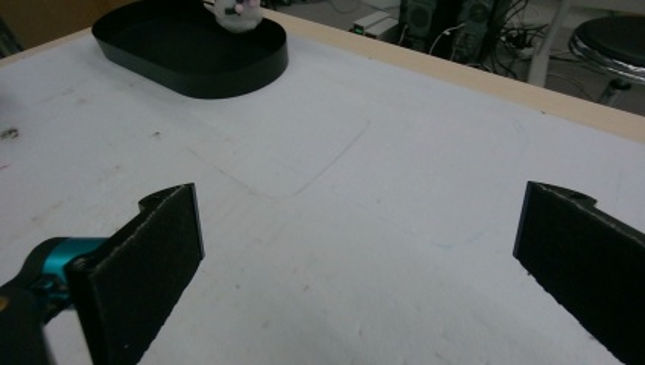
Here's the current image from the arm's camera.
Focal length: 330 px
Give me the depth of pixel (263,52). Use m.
0.432 metres
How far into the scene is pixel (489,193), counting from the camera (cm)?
25.6 centimetres
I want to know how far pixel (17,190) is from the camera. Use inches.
11.1 inches
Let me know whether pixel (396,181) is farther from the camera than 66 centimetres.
no
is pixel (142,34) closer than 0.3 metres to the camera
no
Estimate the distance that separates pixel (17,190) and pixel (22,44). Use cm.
170.7 centimetres
